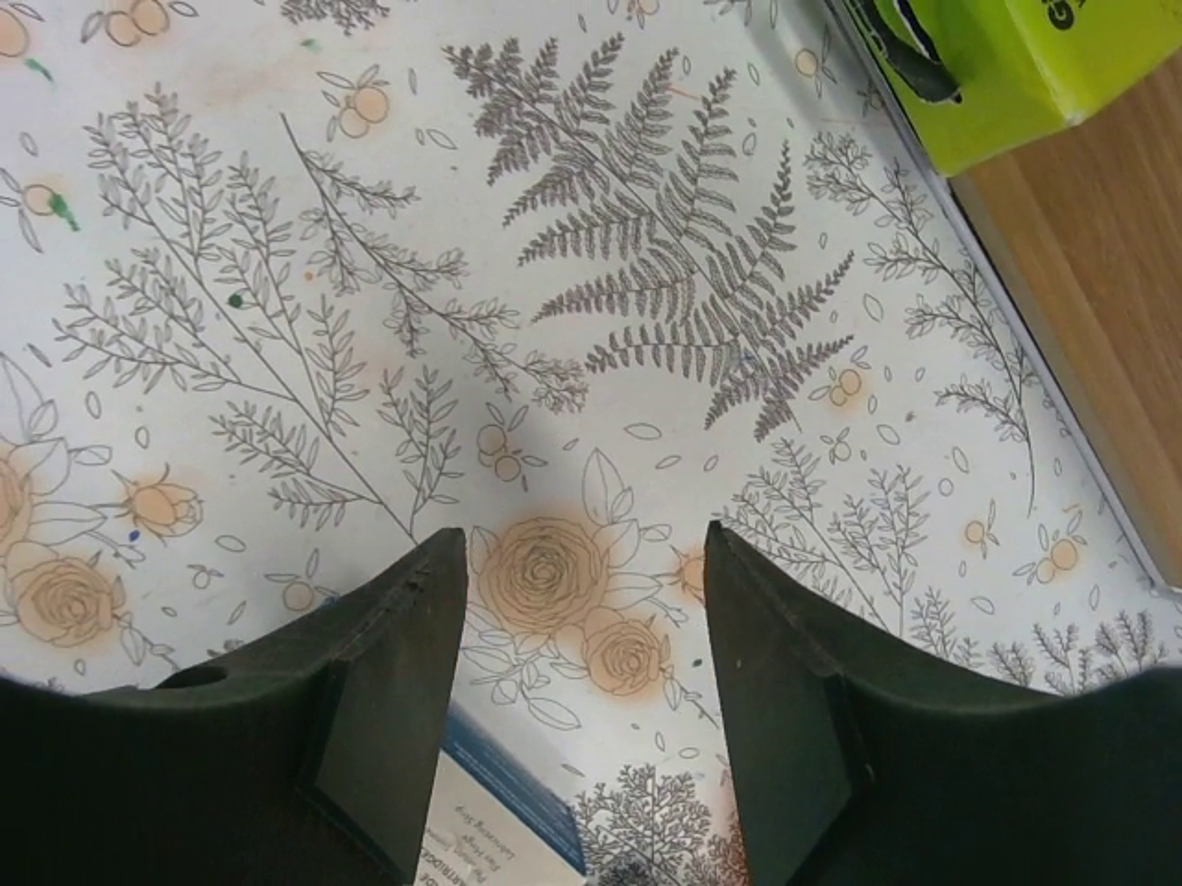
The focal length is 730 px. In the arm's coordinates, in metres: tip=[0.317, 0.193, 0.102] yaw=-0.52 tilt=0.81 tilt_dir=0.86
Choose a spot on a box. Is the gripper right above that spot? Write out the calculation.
Box: pixel (499, 829)
Where the gripper would land: (533, 488)
Gap right in the picture ~ -0.013 m
Gap up in the picture ~ -0.095 m
Picture right, in the arm's axes = (cos(yaw), sin(yaw)) = (cos(-0.52), sin(-0.52)) = (0.868, -0.497)
Picture up, in the arm's axes = (-sin(yaw), cos(yaw)) = (0.497, 0.868)
Move = gap right * picture right + gap up * picture up = -0.013 * (0.868, -0.497) + (-0.095) * (0.497, 0.868) = (-0.058, -0.076) m
New position = tip + move = (0.317, 0.193) + (-0.058, -0.076) = (0.259, 0.117) m
Length of the move = sqrt((-0.058)**2 + (-0.076)**2) = 0.096 m
Lined up (within 0.02 m)? 0.096 >= 0.02, so no
